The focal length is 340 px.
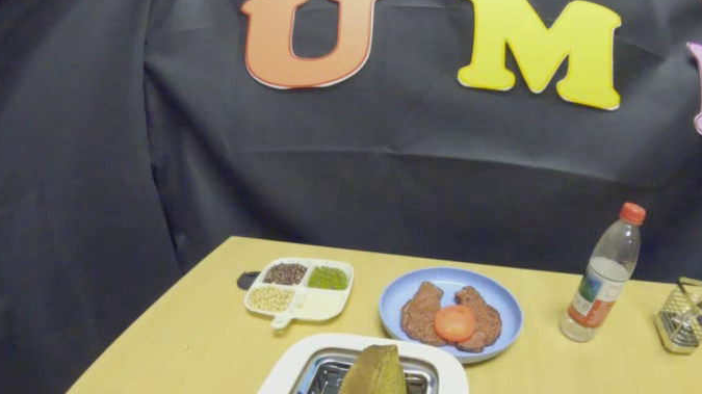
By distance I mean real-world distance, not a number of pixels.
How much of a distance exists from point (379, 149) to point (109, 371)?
675 millimetres

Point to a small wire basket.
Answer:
(683, 316)

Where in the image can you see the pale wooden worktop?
(173, 366)

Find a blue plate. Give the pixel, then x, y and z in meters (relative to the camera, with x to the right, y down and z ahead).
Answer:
(500, 300), at (0.231, 0.177, 0.455)

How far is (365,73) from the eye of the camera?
67.6cm

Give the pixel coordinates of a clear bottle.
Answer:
(602, 274)

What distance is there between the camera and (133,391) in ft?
0.898

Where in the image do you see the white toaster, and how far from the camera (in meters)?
(287, 376), 0.169 meters

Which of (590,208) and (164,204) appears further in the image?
(164,204)

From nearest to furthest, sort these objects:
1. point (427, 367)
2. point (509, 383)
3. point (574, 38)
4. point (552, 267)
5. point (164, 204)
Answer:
point (427, 367) < point (509, 383) < point (574, 38) < point (552, 267) < point (164, 204)

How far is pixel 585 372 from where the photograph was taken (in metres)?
0.299

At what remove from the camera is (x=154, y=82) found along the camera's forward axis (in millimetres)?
688

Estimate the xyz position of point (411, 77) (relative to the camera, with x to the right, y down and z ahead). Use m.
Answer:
(0.118, -0.296, 0.661)

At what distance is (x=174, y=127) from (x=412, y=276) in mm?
690

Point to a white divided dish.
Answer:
[303,290]

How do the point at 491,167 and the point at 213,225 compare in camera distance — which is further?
the point at 213,225

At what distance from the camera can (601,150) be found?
0.582 metres

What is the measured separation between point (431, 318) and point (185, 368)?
343 mm

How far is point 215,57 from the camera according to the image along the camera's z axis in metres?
0.691

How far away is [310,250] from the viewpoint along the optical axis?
679 mm

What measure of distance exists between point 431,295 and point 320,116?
1.575 ft

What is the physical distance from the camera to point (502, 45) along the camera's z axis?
0.592 metres

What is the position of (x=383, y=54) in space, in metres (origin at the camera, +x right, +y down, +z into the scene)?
(0.060, -0.357, 0.659)
